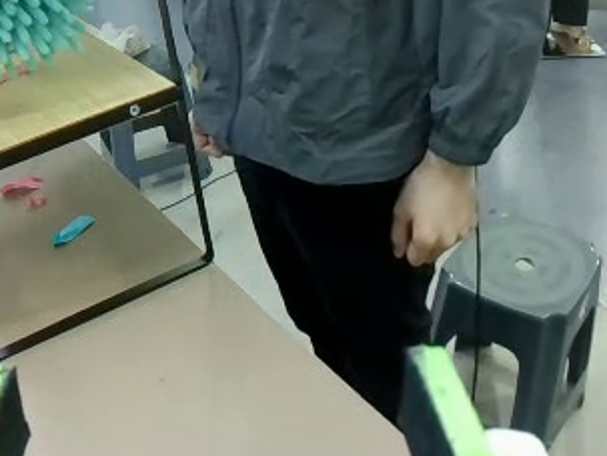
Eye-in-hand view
1. Quick one: depth of the spot at x=277, y=199?
0.85m.
2. Quick one: depth of the spot at x=455, y=145?
0.60m.
3. Quick one: depth of the spot at x=601, y=379?
1.42m.
4. Quick one: depth of the spot at x=543, y=77?
2.64m.
5. Quick one: depth of the spot at x=487, y=267?
1.24m.
6. Quick one: depth of the spot at x=93, y=395?
0.48m.
7. What is the depth value of the spot at x=113, y=141?
2.26m.
8. Q: distance between the spot at x=543, y=77 and the spot at x=487, y=267?
1.66m.
